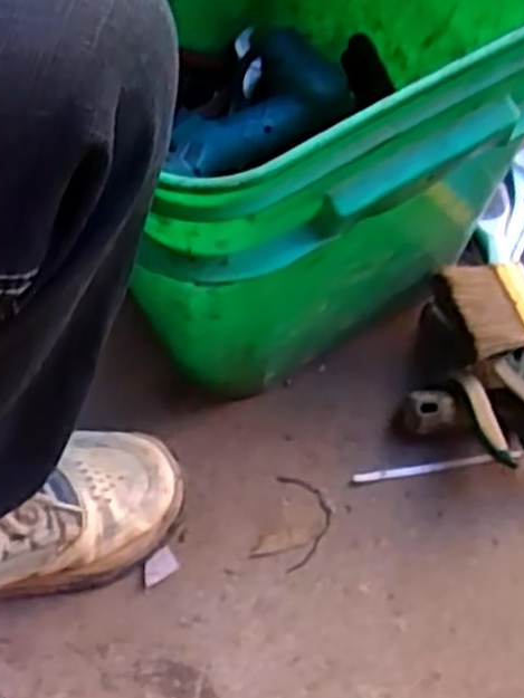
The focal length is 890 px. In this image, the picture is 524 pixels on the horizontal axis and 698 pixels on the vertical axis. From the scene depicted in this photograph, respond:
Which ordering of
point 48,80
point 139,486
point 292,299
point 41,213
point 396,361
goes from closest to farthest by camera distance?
point 48,80 → point 41,213 → point 292,299 → point 139,486 → point 396,361

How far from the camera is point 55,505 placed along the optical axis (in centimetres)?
58.6

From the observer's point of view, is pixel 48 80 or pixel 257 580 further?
pixel 257 580

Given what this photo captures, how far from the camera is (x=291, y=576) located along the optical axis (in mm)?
658

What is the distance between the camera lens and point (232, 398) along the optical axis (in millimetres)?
701

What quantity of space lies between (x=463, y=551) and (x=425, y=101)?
1.202ft

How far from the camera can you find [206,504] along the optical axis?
671mm

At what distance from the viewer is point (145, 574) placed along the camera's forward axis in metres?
0.648

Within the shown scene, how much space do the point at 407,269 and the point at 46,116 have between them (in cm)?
40.6

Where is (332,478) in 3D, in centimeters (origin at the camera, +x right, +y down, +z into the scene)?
(5.1, 9.6, 68.6)

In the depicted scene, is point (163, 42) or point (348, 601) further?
point (348, 601)

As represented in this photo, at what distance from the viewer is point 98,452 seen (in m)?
0.637

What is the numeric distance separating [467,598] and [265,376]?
0.207 m

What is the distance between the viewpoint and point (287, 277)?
518 millimetres

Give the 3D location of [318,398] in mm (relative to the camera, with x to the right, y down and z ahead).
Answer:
(43, 37, 701)

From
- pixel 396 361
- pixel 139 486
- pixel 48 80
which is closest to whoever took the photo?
pixel 48 80

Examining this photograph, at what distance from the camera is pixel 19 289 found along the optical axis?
30.4 centimetres

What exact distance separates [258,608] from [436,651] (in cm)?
12.3

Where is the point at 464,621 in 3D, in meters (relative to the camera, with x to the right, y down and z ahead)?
(0.138, 0.187, 0.650)

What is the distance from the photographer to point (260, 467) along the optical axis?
2.247 ft

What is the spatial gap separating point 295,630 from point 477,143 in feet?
1.186

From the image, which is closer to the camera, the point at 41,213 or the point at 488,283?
the point at 41,213

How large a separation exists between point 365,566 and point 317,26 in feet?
1.421
